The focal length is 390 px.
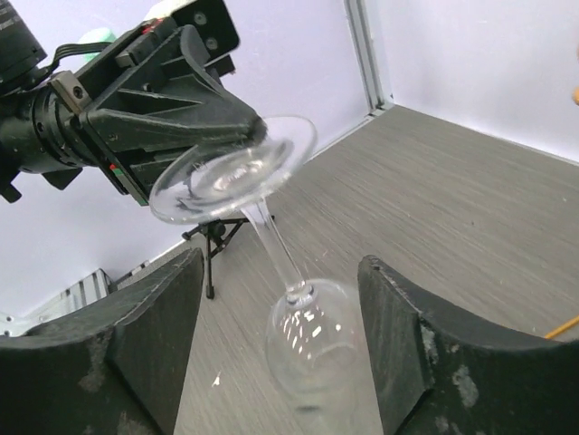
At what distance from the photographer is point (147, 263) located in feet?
2.616

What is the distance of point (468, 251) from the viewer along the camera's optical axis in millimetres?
537

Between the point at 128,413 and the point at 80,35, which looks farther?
the point at 80,35

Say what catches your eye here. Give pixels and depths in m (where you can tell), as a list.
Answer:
- bowl (312, 344)
- small black stand (213, 240): 0.695 m

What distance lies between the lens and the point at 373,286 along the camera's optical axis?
0.125 meters

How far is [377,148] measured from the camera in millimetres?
784

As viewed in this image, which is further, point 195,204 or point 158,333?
point 195,204

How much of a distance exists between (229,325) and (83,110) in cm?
44.7

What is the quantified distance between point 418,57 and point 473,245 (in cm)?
41.2

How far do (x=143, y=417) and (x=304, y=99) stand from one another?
83.3 centimetres

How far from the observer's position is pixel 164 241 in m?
0.829

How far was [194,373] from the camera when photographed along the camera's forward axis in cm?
54.0

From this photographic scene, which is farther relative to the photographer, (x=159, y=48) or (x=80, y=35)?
(x=80, y=35)

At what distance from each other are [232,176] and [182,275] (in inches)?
1.91

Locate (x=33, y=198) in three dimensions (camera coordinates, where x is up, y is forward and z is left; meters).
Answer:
(0.034, 0.677, 0.448)

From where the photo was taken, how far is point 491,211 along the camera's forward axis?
57.4 cm

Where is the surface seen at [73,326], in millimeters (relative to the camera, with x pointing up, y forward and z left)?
(-22, 76, 43)

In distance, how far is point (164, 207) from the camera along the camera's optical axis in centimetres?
15.0
